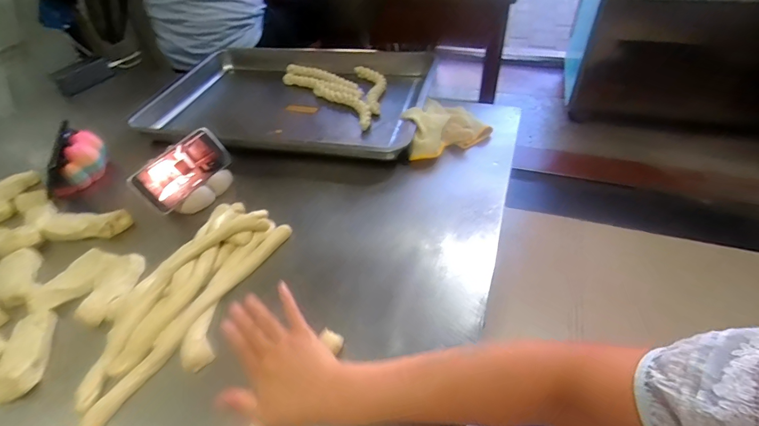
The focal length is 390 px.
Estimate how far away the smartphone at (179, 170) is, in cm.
62.4
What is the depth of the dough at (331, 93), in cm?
85.7
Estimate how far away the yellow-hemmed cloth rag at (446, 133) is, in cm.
68.1
